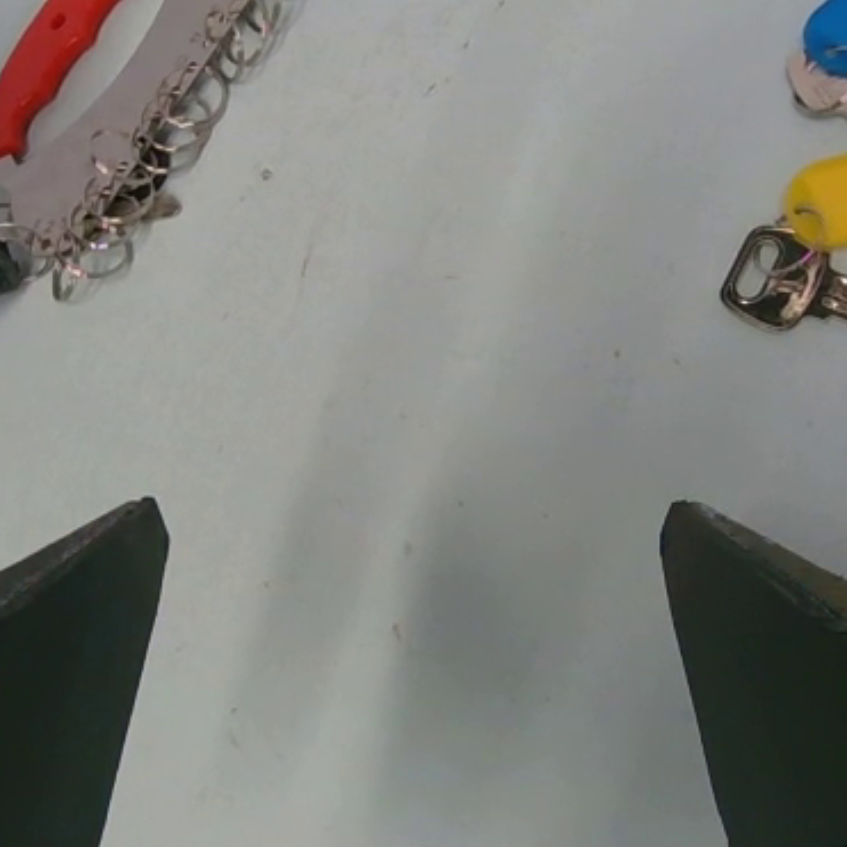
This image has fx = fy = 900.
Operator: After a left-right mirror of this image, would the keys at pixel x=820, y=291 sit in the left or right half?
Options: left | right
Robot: left
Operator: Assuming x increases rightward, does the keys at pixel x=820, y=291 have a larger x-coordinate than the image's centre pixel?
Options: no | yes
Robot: yes
